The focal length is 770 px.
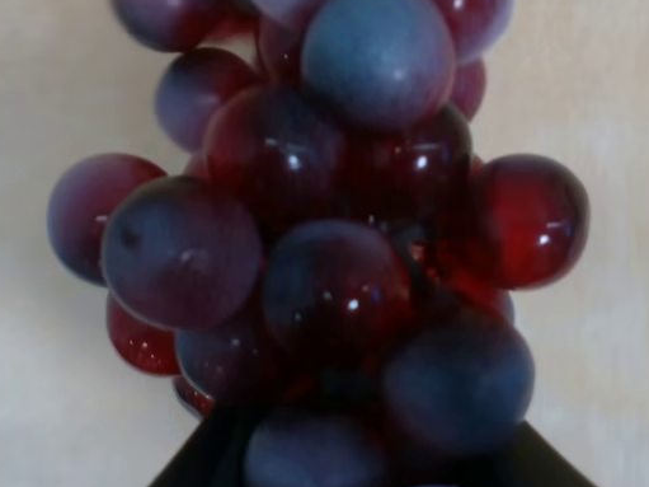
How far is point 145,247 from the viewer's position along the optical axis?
90 millimetres

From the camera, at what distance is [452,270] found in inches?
4.34

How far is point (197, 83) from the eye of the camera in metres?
0.130

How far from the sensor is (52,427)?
0.251 meters

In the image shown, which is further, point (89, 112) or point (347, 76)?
point (89, 112)

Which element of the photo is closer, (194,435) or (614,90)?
(194,435)

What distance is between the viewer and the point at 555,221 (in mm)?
101

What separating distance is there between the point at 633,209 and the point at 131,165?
135 millimetres

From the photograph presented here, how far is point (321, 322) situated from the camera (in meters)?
0.091

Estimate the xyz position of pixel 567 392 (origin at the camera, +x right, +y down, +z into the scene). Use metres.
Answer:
(0.067, 0.041, 0.214)

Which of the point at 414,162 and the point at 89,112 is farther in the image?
the point at 89,112

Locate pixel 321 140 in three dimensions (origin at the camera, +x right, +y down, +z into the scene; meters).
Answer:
(0.000, -0.013, 0.100)

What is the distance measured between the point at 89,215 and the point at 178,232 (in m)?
0.030

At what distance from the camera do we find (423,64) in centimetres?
9.5

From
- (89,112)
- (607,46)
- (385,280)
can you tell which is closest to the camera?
(385,280)

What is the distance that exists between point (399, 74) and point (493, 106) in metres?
0.114

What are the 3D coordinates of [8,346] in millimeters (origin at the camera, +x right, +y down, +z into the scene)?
(-100, 33, 248)

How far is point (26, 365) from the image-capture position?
24.8 cm

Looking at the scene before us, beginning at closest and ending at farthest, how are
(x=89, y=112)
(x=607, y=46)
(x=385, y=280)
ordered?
(x=385, y=280)
(x=607, y=46)
(x=89, y=112)

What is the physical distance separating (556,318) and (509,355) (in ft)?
0.422

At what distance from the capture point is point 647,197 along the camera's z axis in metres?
0.199

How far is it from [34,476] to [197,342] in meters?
0.185
